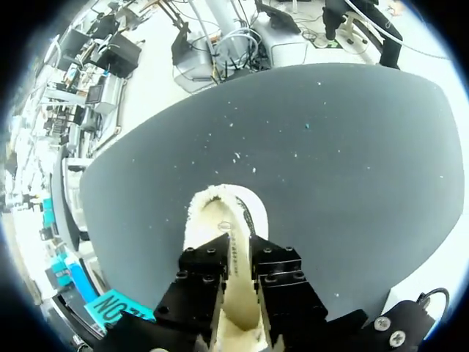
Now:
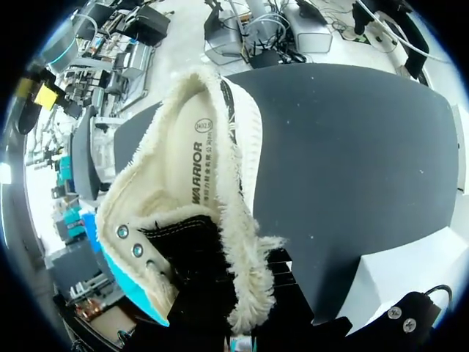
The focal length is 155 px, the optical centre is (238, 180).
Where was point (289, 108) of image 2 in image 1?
[294, 131]
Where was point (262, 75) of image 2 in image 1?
[246, 85]
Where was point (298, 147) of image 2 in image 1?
[316, 189]
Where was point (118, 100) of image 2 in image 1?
[93, 137]
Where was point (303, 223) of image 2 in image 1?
[328, 283]
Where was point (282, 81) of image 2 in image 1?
[277, 91]
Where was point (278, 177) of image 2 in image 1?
[291, 239]
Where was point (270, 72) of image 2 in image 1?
[256, 80]
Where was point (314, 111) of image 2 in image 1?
[330, 131]
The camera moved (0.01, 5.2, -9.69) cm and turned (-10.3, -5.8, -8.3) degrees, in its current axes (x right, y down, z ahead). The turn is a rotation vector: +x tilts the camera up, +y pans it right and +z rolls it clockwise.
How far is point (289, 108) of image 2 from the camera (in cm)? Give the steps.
Same point in image 1: (294, 131)
Lens distortion: too large to triangulate
Depth ≈ 23.8 cm
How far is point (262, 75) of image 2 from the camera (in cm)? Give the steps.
Same point in image 1: (246, 85)
Lens distortion: too large to triangulate
Depth ≈ 24.1 cm
